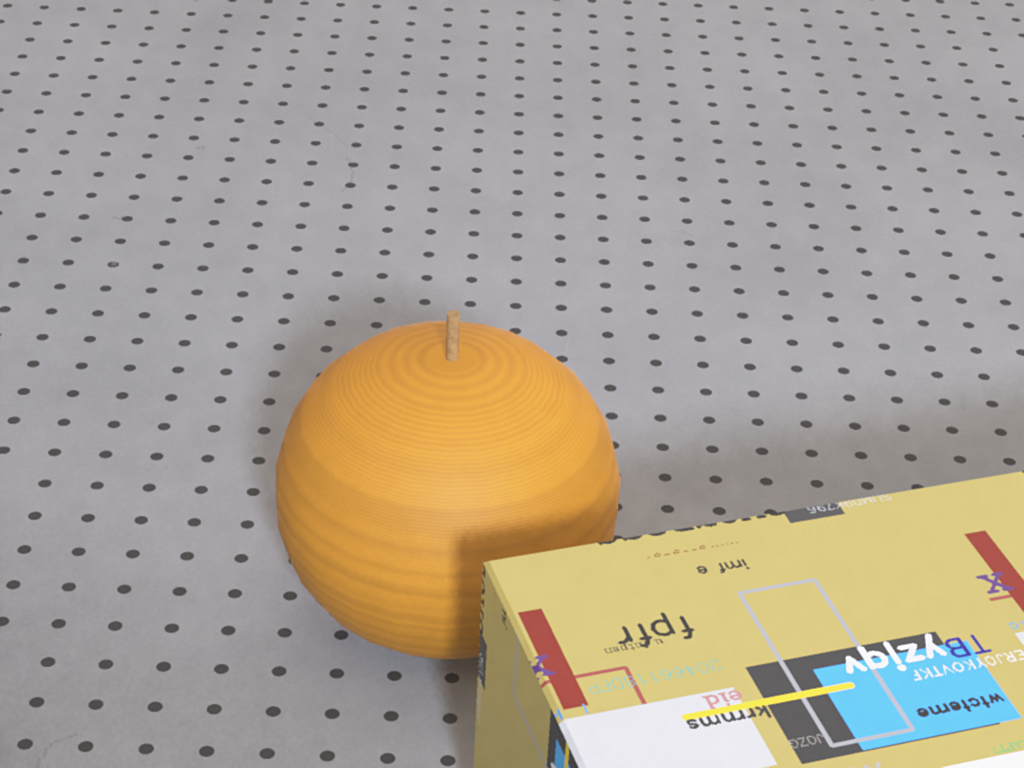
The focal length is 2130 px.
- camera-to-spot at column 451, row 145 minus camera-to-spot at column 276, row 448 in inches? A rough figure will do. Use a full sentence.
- The distance from the camera to the spot at column 451, row 145 exceeds that to the spot at column 276, row 448 by 5 in.
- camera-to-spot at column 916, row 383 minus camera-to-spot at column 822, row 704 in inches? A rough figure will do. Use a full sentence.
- The distance from the camera to the spot at column 916, row 383 exceeds that to the spot at column 822, row 704 by 7 in.
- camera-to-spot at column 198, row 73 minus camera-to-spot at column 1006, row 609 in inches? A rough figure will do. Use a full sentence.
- The distance from the camera to the spot at column 198, row 73 exceeds that to the spot at column 1006, row 609 by 11 in.
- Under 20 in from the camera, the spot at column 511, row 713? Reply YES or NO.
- YES
